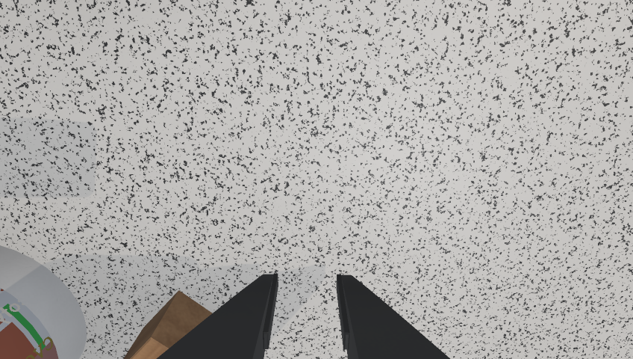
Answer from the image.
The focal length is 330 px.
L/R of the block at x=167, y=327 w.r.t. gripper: left
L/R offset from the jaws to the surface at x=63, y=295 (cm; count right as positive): -8.9
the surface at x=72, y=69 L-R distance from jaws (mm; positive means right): -70
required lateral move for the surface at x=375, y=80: right
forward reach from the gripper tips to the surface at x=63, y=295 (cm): 0.7
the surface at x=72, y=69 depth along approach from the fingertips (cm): 0.9
